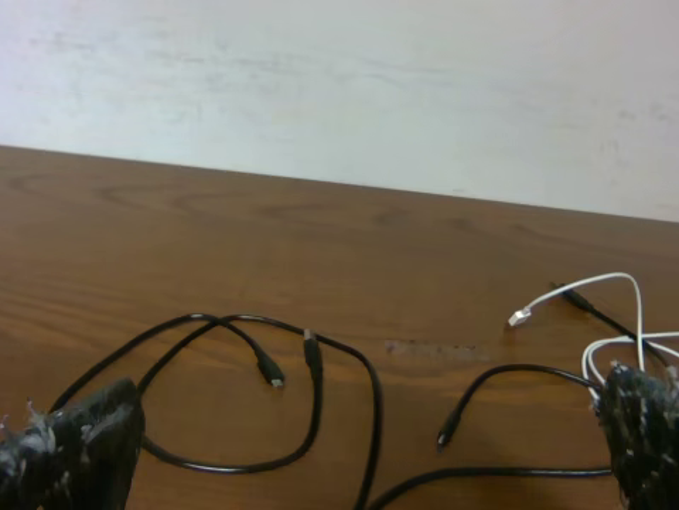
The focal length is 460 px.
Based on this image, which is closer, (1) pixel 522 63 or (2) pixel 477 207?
(1) pixel 522 63

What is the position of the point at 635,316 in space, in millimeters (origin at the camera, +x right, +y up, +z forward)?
(272, -56, 407)

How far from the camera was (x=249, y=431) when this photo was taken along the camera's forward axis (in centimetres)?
28.6

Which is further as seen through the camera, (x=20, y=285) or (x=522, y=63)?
(x=522, y=63)

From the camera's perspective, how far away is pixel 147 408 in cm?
29.5

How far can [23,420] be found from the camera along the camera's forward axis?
28.3 centimetres

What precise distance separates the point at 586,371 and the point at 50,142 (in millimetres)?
701

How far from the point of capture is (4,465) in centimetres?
6.5

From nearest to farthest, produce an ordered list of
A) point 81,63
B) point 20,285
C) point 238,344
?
point 238,344, point 20,285, point 81,63

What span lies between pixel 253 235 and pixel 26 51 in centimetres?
39.1

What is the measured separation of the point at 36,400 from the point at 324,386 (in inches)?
7.21

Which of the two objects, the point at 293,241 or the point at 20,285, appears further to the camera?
the point at 293,241

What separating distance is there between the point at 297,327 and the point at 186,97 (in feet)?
1.212

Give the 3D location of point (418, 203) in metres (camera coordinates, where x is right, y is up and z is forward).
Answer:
(0.101, 0.066, 0.587)

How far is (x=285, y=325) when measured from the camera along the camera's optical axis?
1.215 feet

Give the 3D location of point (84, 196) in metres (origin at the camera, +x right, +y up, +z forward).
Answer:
(-0.294, 0.068, 0.539)

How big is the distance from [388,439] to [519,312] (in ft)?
0.565

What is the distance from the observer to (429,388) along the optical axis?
0.323 m

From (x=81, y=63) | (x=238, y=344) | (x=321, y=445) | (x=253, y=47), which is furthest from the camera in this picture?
(x=81, y=63)

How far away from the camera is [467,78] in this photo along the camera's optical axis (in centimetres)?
52.7

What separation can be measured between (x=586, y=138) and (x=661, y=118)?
8.4 cm

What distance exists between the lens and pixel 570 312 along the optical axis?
1.341ft

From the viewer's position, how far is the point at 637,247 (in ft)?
1.718
